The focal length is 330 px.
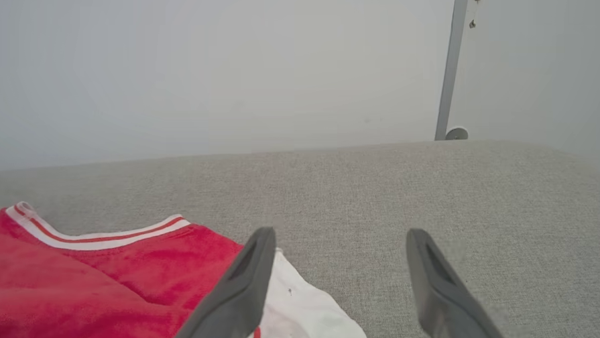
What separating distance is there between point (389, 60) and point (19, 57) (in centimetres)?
52.5

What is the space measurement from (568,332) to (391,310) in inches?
4.27

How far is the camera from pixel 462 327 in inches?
2.68

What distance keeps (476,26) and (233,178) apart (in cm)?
41.7

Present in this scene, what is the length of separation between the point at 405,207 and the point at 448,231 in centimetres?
4.2

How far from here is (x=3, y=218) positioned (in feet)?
0.976

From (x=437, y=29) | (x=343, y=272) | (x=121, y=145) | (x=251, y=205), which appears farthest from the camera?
(x=121, y=145)

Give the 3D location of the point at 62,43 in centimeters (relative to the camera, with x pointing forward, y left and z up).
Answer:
(48.8, 32.4, 17.1)

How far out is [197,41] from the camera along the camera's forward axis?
48.3cm

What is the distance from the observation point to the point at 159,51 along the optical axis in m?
0.491

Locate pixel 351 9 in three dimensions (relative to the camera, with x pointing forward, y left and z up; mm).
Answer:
(451, -70, 215)

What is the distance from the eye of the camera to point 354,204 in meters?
0.292

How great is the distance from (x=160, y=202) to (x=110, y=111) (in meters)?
0.296

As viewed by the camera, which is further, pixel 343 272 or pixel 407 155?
pixel 407 155

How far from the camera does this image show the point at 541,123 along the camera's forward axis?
546 millimetres

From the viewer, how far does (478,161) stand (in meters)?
0.335

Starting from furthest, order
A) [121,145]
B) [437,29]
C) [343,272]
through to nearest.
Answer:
[121,145], [437,29], [343,272]

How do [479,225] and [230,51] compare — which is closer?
[479,225]

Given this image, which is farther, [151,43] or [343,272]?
[151,43]

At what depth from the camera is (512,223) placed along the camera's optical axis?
257 millimetres

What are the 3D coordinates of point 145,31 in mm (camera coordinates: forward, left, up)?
(477, 209, 186)

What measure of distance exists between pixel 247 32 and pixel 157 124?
21.0 centimetres

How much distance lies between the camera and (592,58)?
1.570 ft
